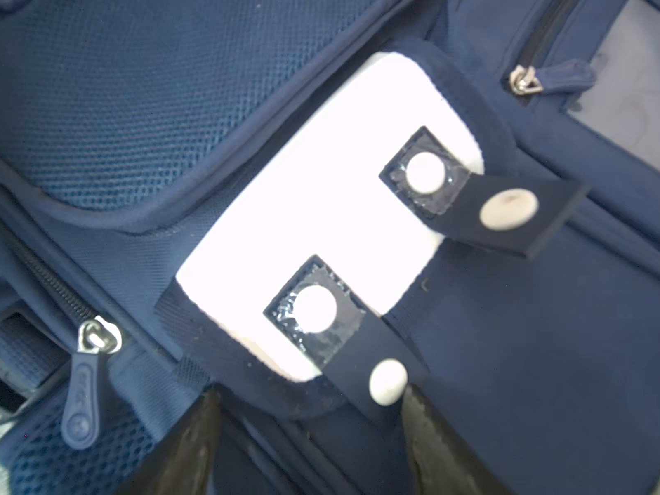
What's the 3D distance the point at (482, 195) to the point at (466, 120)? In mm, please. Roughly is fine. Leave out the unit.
28
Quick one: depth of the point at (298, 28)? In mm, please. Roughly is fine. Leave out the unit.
84
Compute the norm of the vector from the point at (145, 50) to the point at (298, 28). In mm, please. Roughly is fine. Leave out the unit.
49
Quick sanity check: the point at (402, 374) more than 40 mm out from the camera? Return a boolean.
true
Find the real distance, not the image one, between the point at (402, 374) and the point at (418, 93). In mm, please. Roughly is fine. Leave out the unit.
92
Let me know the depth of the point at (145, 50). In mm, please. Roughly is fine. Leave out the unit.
83
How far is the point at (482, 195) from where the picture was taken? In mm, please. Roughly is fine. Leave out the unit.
95
